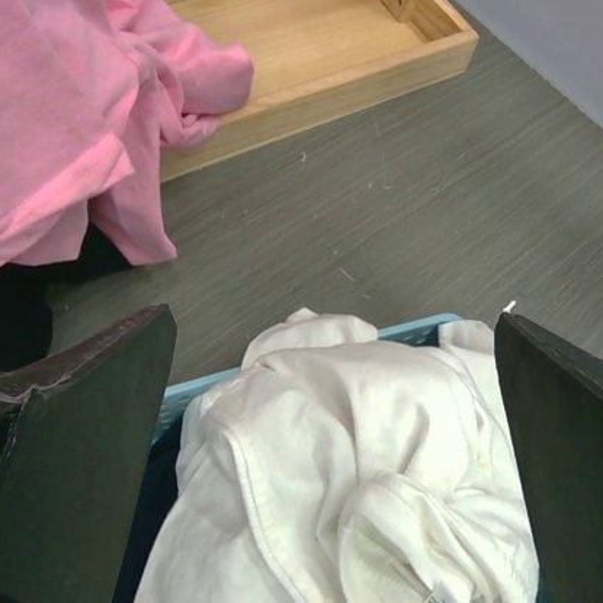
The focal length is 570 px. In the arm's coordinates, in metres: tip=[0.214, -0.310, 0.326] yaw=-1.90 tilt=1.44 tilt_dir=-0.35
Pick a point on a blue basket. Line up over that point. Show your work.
Blue basket: pixel (420, 333)
Where the gripper would land: (284, 455)
Offset right in the picture ≈ 0.101 m
Offset up in the picture ≈ 0.113 m
Picture right, in the arm's axes = (cos(yaw), sin(yaw)) = (cos(-1.90), sin(-1.90)) = (-0.323, -0.946)
Picture up, in the arm's axes = (-sin(yaw), cos(yaw)) = (0.946, -0.323)
Move = offset right × picture right + offset up × picture up = 0.101 × (-0.323, -0.946) + 0.113 × (0.946, -0.323) = (0.074, -0.132) m
New position = tip + move = (0.214, -0.310) + (0.074, -0.132) = (0.288, -0.442) m
Length of the move = √(0.074² + (-0.132)²) = 0.151 m
Lined up before the move (within 0.02 m)? 0.151 ≥ 0.02, so no
